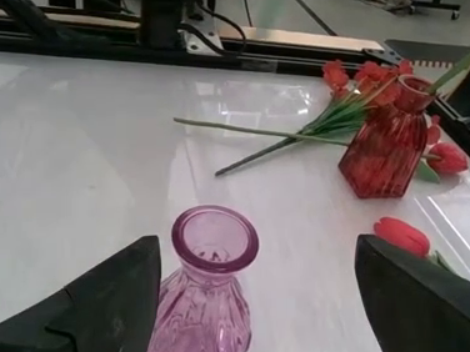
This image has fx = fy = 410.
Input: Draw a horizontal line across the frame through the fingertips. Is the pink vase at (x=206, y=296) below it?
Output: Yes.
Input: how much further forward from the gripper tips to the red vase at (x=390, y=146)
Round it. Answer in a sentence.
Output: The remaining forward travel before the fingers are even with the red vase at (x=390, y=146) is 10 inches.
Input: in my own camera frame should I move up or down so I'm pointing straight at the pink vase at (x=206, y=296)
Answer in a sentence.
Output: Going by the hand-eye camera, the hand must shift toward the pink vase at (x=206, y=296) down.
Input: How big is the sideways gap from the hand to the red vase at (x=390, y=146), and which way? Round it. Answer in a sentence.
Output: The side-to-side move that centers the gripper on the red vase at (x=390, y=146) is 6 inches right.
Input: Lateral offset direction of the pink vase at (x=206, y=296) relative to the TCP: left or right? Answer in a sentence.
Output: Horizontally, the pink vase at (x=206, y=296) is offset from the gripper to the left.
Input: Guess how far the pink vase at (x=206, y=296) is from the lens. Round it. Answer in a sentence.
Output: The z-distance from the camera to the pink vase at (x=206, y=296) is 7 inches.
